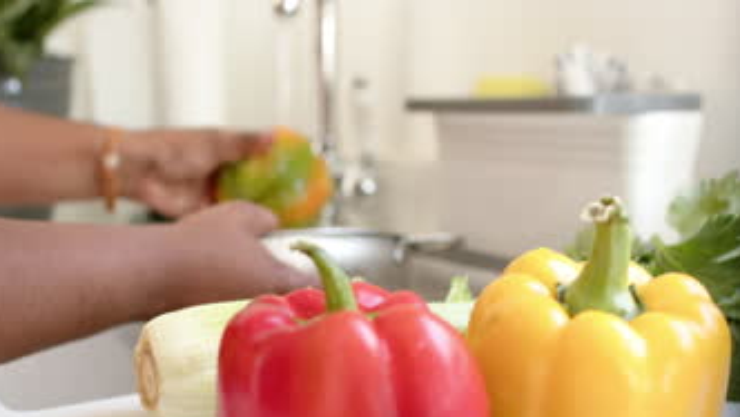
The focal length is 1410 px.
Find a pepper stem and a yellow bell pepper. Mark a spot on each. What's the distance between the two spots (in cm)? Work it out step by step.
Pepper stem: pixel (605, 264), depth ≈ 49.4 cm
Yellow bell pepper: pixel (600, 373), depth ≈ 48.0 cm
Gap in the image plane ≈ 3.8 cm
Depth gap = 49.4 - 48.0 = 1.4 cm
Distance = √(gap in the image plane² + depth gap²) = √(3.8² + 1.4²) = 4.0 cm
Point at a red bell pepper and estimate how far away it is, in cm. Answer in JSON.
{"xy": [348, 415], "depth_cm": 45.7}
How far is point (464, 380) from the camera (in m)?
0.469
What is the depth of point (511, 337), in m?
0.502
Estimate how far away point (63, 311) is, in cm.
68.2
